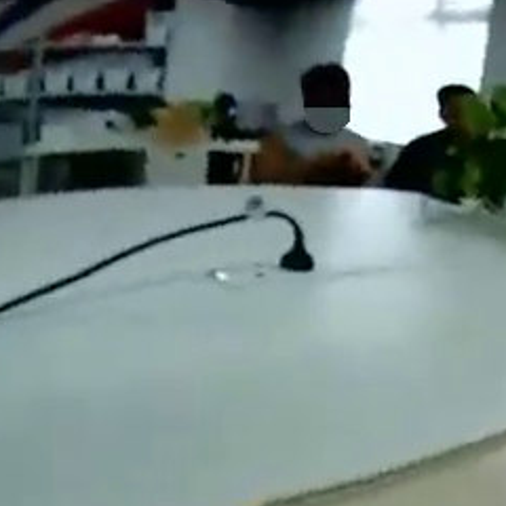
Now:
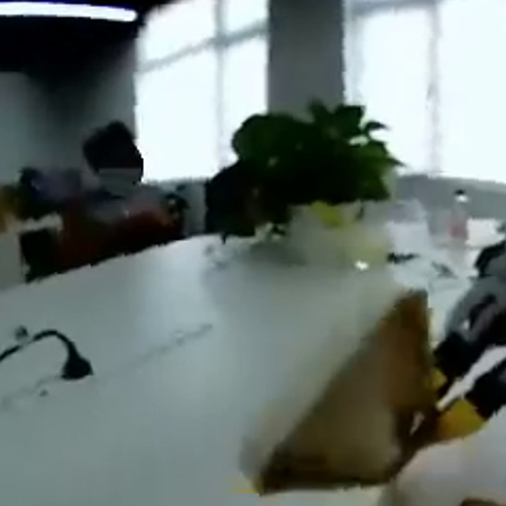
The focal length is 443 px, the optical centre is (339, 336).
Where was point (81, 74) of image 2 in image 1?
[293, 16]
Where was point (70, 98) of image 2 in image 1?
[279, 36]
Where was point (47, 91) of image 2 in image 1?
[255, 25]
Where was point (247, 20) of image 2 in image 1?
[472, 2]
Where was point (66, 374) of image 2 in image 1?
[282, 263]
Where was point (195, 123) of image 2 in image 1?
[409, 89]
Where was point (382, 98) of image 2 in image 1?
out of view
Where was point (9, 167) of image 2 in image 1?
[206, 88]
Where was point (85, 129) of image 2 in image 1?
[297, 66]
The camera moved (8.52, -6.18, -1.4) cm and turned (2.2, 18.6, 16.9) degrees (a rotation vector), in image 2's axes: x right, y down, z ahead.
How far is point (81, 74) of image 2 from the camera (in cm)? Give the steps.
Match in image 1: (293, 16)
Lens distortion: too large to triangulate
Estimated depth ≈ 358.2 cm
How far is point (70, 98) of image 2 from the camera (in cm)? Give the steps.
Match in image 1: (279, 36)
Lens distortion: too large to triangulate
Estimated depth ≈ 373.3 cm
